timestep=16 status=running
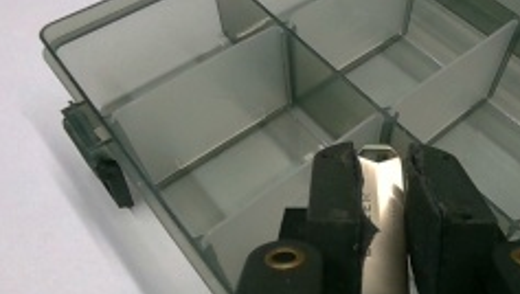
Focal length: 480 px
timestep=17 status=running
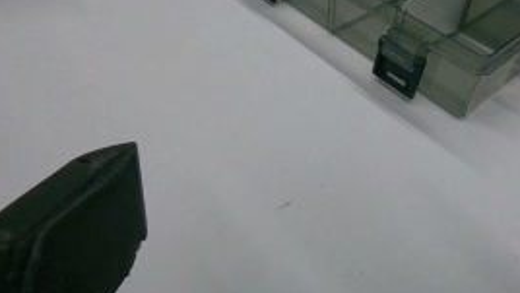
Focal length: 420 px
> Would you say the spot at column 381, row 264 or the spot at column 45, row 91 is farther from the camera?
The spot at column 45, row 91 sits farther back.
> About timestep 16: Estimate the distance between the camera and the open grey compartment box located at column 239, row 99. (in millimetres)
168 millimetres.
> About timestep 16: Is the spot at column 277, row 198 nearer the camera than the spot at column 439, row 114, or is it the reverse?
The spot at column 277, row 198 is closest.
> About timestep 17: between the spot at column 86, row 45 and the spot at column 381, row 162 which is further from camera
The spot at column 86, row 45 is farther.
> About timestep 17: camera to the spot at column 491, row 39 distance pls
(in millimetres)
Looks like 228 millimetres.
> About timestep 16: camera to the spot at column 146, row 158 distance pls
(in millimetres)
The camera is 161 millimetres from the spot at column 146, row 158.
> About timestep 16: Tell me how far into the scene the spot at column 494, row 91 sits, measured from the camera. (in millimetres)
Its depth is about 175 millimetres.
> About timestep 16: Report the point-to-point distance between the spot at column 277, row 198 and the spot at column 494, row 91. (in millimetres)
Approximately 114 millimetres.
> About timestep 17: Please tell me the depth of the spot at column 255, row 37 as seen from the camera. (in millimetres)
256 millimetres, roughly.
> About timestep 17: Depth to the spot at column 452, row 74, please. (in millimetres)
Around 187 millimetres.
